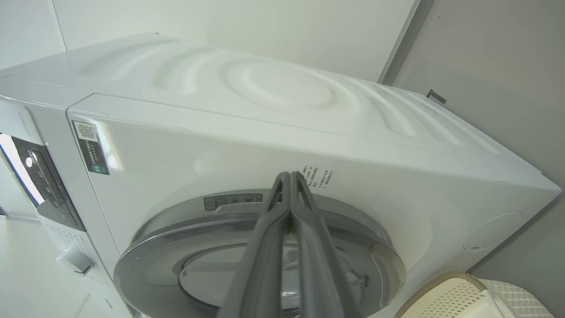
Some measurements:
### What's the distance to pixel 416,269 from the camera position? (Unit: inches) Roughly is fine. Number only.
14

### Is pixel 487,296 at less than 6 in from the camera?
No

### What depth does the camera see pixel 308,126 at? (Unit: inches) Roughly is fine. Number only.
9

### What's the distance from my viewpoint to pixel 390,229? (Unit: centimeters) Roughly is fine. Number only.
28

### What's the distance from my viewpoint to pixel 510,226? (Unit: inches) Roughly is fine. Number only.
10

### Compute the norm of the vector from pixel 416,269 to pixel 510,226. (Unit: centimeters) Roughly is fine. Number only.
14

